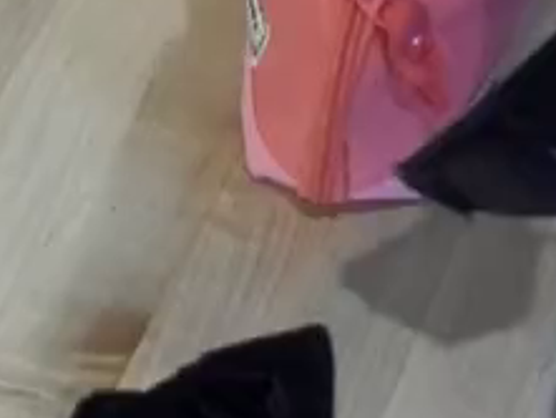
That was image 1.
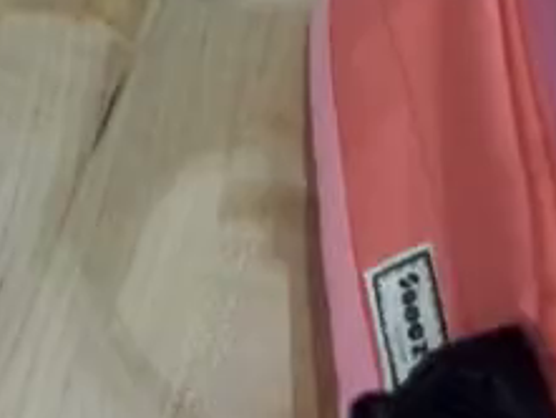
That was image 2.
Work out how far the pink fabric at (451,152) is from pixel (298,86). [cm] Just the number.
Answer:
12.3
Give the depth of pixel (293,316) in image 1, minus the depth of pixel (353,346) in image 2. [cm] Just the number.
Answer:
11.6
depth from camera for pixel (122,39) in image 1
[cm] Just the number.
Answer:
37.3
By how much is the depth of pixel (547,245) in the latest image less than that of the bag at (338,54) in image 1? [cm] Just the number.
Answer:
9.9
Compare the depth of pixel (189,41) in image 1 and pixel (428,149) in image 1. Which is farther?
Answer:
pixel (189,41) in image 1
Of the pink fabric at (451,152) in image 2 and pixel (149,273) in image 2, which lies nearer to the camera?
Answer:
pink fabric at (451,152) in image 2
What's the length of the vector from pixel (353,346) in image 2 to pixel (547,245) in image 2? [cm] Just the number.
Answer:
5.8
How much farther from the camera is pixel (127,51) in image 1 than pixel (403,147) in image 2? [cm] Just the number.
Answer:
14.6
